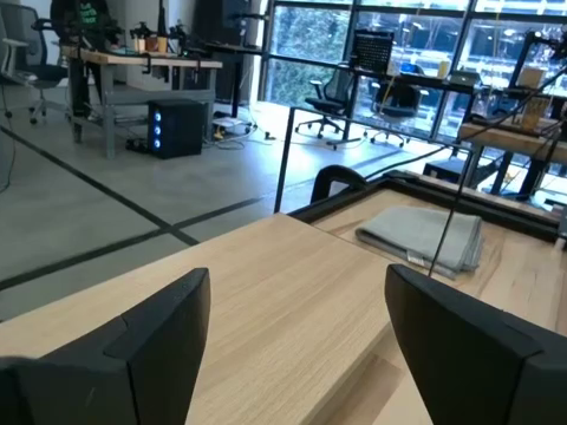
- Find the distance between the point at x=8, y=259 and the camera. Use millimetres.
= 1705
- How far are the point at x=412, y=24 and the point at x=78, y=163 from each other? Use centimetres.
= 350.0
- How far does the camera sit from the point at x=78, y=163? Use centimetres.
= 294.1
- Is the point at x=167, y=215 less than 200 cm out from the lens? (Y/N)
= N
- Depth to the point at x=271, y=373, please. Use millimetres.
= 252
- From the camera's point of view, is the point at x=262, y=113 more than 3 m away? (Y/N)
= Y
